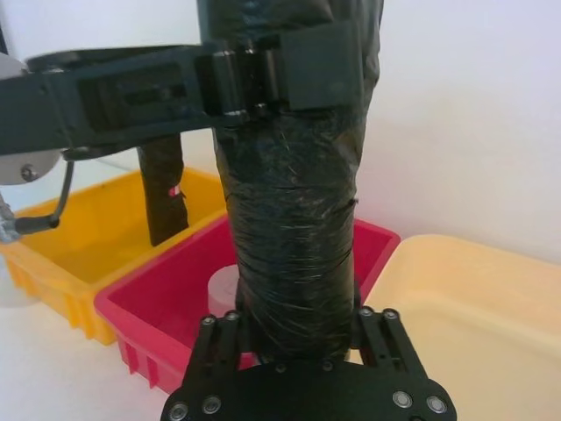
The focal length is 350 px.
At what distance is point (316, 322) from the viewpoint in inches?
5.02

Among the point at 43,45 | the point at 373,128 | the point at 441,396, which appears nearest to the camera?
the point at 441,396

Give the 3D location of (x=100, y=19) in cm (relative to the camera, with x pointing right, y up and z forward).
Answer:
(-29.8, 31.4, 56.5)

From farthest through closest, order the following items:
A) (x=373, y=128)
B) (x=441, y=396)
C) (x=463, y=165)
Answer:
(x=373, y=128), (x=463, y=165), (x=441, y=396)

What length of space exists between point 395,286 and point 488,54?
0.241m

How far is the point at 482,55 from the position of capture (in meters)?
0.327

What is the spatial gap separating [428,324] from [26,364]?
36.7 cm

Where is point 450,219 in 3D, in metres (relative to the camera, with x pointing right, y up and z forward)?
(0.197, -0.011, 0.398)

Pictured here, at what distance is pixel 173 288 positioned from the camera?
33.0 centimetres

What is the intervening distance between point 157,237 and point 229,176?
0.353 meters

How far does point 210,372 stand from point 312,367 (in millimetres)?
37

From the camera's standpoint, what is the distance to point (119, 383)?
27.5 cm

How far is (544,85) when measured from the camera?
1.022 ft

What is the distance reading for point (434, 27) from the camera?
13.33 inches

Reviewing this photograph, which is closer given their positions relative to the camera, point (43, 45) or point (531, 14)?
point (531, 14)

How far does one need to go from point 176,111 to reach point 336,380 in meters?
0.092

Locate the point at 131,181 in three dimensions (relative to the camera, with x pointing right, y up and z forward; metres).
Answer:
(-0.203, 0.039, 0.471)

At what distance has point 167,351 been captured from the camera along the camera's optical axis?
0.736ft

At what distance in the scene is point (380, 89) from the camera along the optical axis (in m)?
0.385

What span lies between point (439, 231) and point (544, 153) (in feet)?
0.428

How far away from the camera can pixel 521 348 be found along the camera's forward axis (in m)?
0.329

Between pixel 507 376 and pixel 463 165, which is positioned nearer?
pixel 507 376
